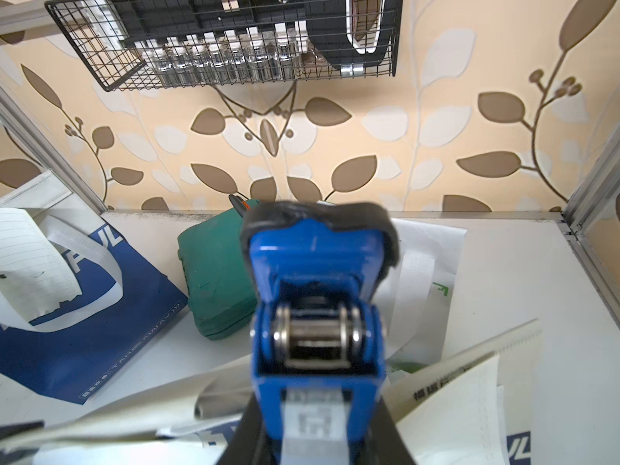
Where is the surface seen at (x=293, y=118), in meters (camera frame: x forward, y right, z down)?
(0.491, -0.030, -0.202)

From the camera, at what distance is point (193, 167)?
2.006ft

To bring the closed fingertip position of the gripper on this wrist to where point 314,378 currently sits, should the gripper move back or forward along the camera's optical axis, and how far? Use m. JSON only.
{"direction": "back", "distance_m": 0.044}

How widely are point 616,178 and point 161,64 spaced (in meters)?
0.677

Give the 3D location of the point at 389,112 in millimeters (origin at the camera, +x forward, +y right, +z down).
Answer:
(459, 142, -199)

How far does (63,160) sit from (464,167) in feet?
3.151

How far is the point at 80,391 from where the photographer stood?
408 mm

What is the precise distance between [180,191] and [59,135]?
296 millimetres

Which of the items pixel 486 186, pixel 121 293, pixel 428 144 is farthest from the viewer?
pixel 486 186

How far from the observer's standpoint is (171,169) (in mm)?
628

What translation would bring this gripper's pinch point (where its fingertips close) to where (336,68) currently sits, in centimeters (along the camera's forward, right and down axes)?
(17.9, 2.7, -21.3)

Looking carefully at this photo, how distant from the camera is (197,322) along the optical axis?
0.416m

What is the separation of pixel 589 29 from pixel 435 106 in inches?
7.86

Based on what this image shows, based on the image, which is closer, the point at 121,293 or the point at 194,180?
the point at 121,293

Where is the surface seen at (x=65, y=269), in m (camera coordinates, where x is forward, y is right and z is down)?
(0.348, -0.326, 0.046)

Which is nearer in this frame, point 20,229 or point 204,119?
point 20,229

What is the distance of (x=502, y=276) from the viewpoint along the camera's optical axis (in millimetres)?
444

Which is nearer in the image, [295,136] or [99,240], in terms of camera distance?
[99,240]

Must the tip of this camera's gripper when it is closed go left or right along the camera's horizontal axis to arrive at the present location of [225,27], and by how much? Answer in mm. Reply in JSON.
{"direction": "left", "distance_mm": 89}

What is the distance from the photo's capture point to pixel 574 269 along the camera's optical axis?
432 mm

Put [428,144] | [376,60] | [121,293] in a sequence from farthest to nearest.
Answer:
[428,144] > [121,293] > [376,60]

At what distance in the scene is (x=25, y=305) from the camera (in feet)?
1.105

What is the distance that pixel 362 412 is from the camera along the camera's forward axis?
2.19 inches

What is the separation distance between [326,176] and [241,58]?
31.1 centimetres

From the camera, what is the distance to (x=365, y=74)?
0.275 metres

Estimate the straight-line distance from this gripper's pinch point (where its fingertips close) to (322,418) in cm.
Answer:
4.3

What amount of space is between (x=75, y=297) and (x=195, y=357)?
188 millimetres
